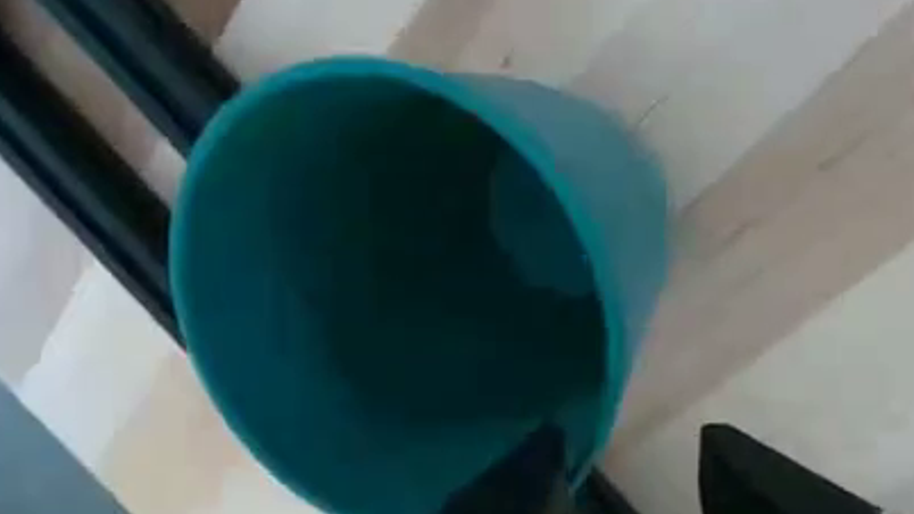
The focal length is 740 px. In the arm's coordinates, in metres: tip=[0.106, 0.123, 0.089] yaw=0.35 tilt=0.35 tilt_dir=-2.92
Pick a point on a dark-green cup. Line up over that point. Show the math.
Dark-green cup: pixel (392, 269)
Going straight down, the gripper lands at: (724, 305)
Gap right in the image: about -0.075 m
Gap up in the image: about 0.014 m
Image right, in the arm's axes = (cos(yaw), sin(yaw)) = (cos(0.35), sin(0.35)) = (0.939, 0.343)
Image up, in the arm's axes = (-sin(yaw), cos(yaw)) = (-0.343, 0.939)
Move = gap right * image right + gap up * image up = -0.075 * (0.939, 0.343) + 0.014 * (-0.343, 0.939) = (-0.075, -0.013) m
New position = tip + move = (0.106, 0.123) + (-0.075, -0.013) = (0.031, 0.110) m
Distance to move = sqrt((-0.075)^2 + (-0.013)^2) = 0.076 m
Lined up to begin with (within 0.02 m)? 0.076 >= 0.02, so no
